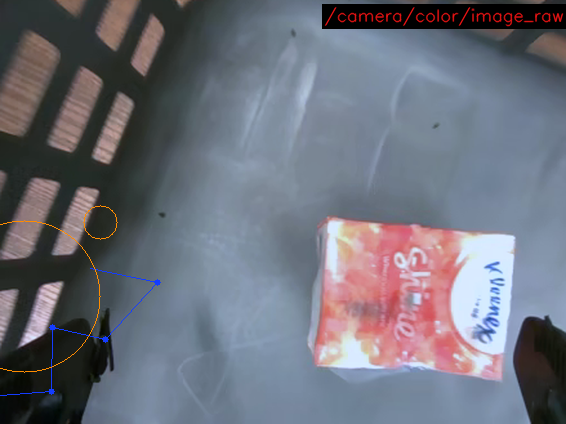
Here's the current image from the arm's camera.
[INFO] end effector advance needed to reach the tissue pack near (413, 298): 45 mm.
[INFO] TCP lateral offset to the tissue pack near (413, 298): Right: 38 mm.
